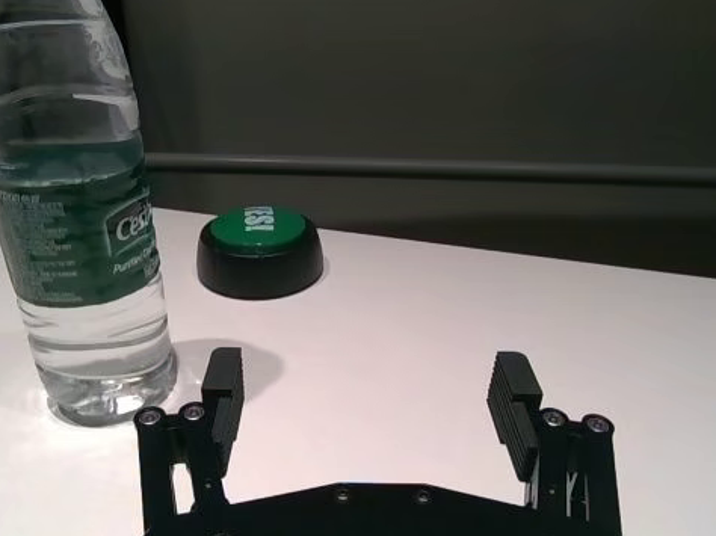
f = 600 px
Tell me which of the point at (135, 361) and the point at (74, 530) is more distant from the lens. The point at (135, 361).
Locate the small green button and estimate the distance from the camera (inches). (262, 248), 14.5 in
